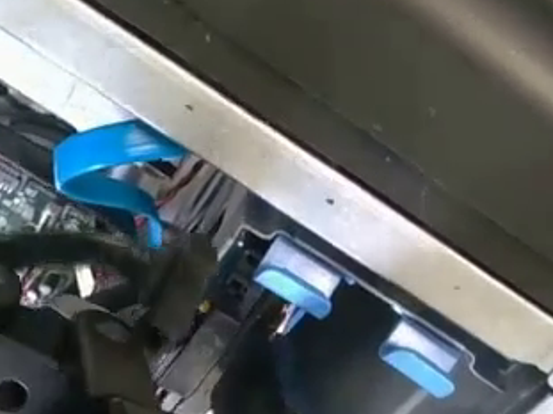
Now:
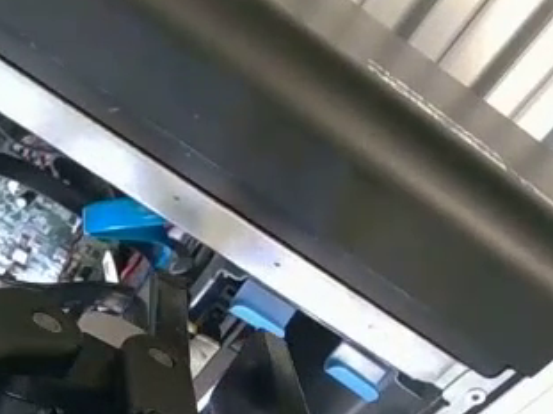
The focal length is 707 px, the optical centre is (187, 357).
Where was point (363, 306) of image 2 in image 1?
[449, 259]
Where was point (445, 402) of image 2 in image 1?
[551, 391]
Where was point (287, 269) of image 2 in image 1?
[343, 207]
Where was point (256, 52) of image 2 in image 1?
out of view
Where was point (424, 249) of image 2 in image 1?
[539, 170]
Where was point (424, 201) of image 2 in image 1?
[541, 98]
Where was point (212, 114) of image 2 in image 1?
out of view
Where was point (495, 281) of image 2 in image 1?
out of view
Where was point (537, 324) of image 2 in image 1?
out of view
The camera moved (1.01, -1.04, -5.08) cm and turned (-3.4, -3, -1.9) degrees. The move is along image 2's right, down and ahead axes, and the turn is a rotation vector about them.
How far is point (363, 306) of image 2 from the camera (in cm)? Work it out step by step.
Match in image 1: (449, 259)
Lens distortion: small
With the camera's turn undone = (449, 259) rotated by (3.4, 3, 1.9) degrees = (499, 223)
Shift in x = 499 − 363 = 136 px
Pixels from centre = 499 − 187 = 312 px
Depth = (focal length × move right − pixels from centre × move ahead) / shift = (707 × 1.01 − 312 × (-5.08)) / 136 = (714.07 − (-1584.96)) / 136 = 2299.03 / 136 = 16.9 cm
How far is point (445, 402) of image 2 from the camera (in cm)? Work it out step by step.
Match in image 1: (551, 391)
Lens distortion: small
With the camera's turn undone = (551, 391) rotated by (3.4, 3, 1.9) degrees = (598, 362)
Shift in x = 598 − 445 = 153 px
Pixels from centre = 598 − 187 = 411 px
Depth = (focal length × move right − pixels from centre × move ahead) / shift = (707 × 1.01 − 411 × (-5.08)) / 153 = (714.07 − (-2087.88)) / 153 = 2801.95 / 153 = 18.3 cm
